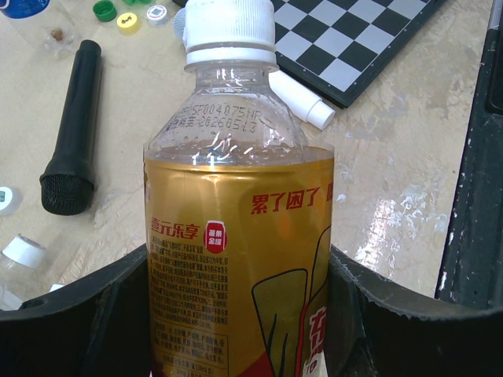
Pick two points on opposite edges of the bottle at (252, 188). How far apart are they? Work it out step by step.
True size ≈ 6.0 cm
Edges: (145, 188), (332, 188)
Size in pixels = 332 - 145 = 187 px
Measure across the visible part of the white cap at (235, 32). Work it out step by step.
True size ≈ 2.8 cm
Edges: (185, 32), (274, 32)
Size in pixels = 274 - 185 = 89 px
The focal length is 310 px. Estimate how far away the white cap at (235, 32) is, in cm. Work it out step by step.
Distance from the camera = focal length * true size / size in pixels = 310 * 2.8 / 89 = 9.8 cm
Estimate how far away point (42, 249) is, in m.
0.277
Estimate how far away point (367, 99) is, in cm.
36.2
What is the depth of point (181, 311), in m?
0.082
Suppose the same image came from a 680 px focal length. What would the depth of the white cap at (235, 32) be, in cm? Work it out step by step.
Distance from the camera = focal length * true size / size in pixels = 680 * 2.8 / 89 = 21.4 cm
